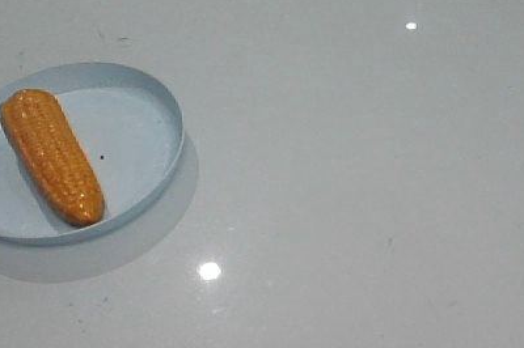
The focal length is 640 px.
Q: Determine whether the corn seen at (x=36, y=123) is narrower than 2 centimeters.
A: no
